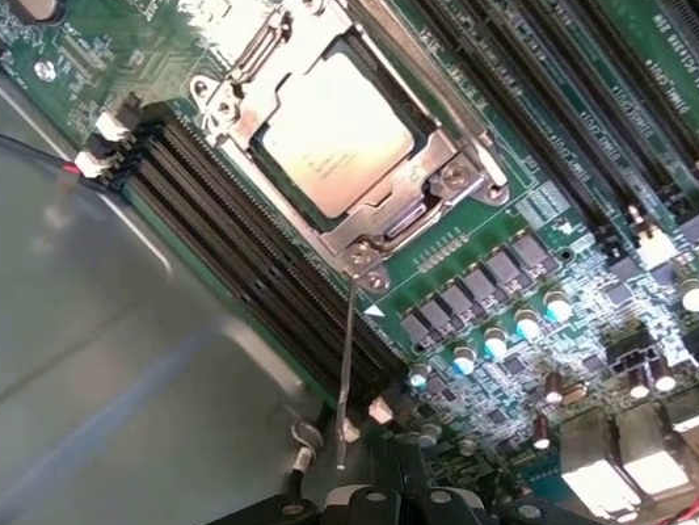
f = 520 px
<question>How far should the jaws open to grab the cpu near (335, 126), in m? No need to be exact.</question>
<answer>Around 0.04 m, I'd say.</answer>
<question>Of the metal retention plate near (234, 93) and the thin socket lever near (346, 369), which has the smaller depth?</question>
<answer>The metal retention plate is closer to the camera.</answer>
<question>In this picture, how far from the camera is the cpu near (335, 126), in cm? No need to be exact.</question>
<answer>That's 17 cm.</answer>
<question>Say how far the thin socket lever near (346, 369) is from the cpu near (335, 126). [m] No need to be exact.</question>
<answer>About 0.10 m.</answer>
